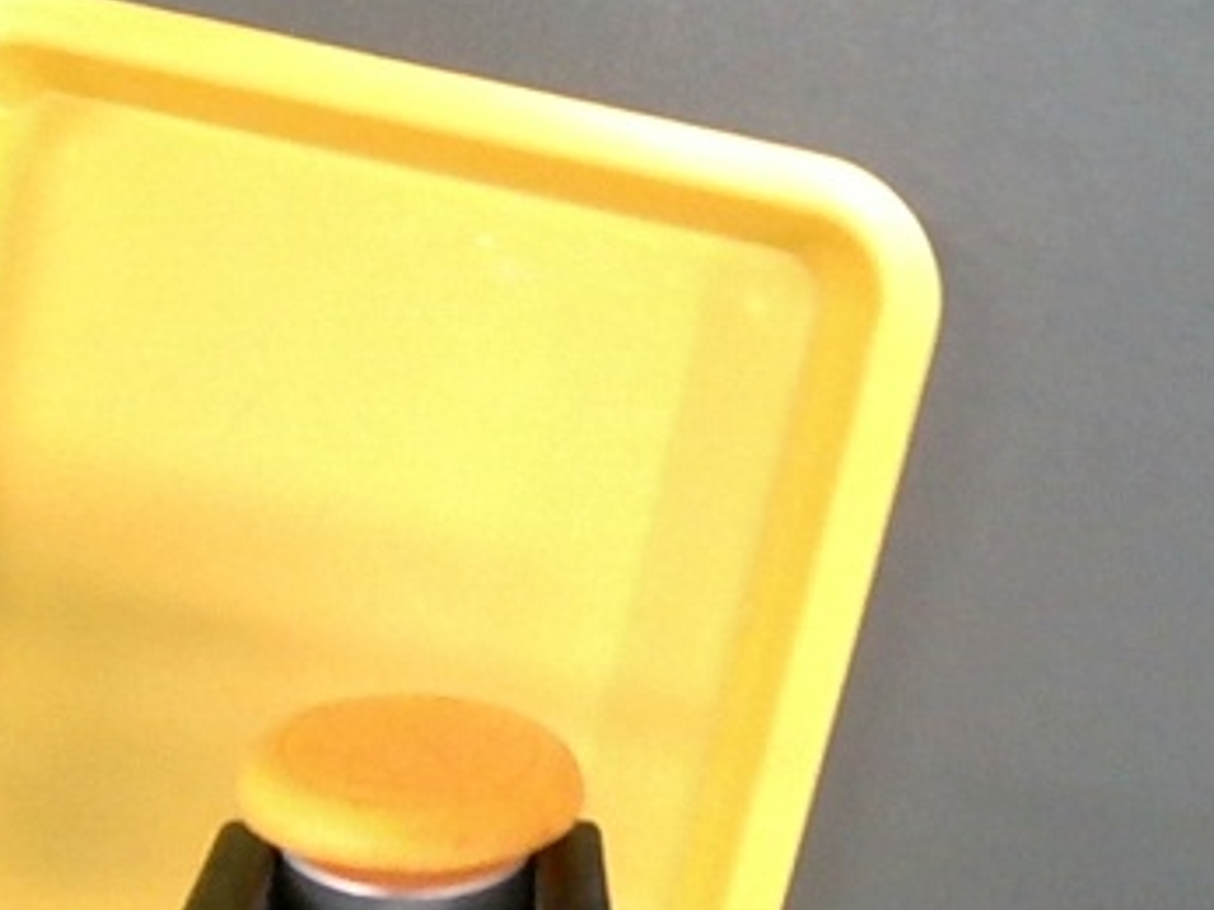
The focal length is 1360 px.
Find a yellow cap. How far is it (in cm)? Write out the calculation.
Position in the image: (393, 789)
Endpoints: (239, 791), (579, 791)
Span in pixels = 579 − 239 = 340 px
Actual span ≈ 3.7 cm
Distance from the camera = focal length × actual span ÷ span in pixels = 1360 × 3.7 ÷ 340 = 14.8 cm
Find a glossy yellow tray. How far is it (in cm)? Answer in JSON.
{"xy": [274, 376], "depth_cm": 36.1}
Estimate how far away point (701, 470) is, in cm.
36.0
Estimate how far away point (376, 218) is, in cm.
35.4
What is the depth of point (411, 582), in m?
0.368
